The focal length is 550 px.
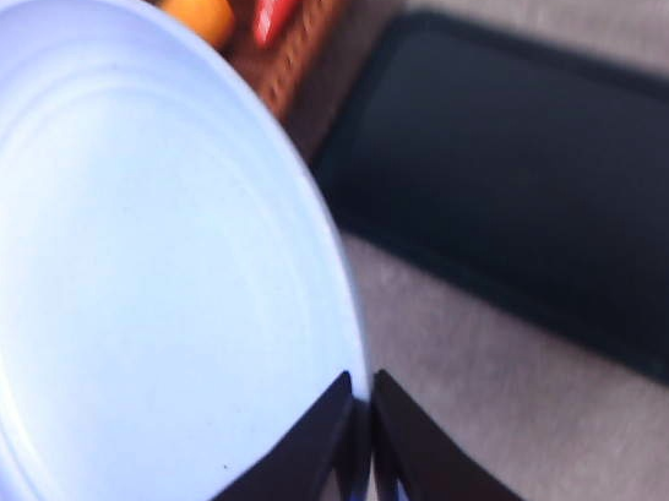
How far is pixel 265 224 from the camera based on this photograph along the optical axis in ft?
0.436

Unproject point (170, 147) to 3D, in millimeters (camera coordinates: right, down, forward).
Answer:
(-41, -26, 142)

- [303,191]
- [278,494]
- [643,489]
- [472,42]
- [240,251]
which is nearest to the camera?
[278,494]

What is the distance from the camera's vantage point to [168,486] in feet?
0.502

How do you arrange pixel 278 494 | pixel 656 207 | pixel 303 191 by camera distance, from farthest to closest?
1. pixel 656 207
2. pixel 303 191
3. pixel 278 494

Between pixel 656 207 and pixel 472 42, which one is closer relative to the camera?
pixel 656 207

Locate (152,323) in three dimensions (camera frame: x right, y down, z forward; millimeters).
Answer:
(-48, 19, 148)

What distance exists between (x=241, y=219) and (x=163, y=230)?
23 mm

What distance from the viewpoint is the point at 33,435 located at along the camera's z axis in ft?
0.563

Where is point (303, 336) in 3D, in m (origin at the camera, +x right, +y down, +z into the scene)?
(-0.007, 0.020, 0.131)

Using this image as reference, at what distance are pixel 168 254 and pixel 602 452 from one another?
246 millimetres

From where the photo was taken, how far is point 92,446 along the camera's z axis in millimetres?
162

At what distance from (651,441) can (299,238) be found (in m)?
0.242

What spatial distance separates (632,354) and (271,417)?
0.734 feet

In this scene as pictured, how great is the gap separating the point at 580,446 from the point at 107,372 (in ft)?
0.780

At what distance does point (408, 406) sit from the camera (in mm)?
100

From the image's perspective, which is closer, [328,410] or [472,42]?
[328,410]

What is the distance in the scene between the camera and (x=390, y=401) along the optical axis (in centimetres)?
10.3

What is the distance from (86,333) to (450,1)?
336 millimetres

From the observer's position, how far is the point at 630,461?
0.894ft

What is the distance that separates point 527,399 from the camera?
0.972 ft

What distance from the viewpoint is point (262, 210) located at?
0.133 metres

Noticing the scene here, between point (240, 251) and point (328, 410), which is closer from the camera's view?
point (328, 410)
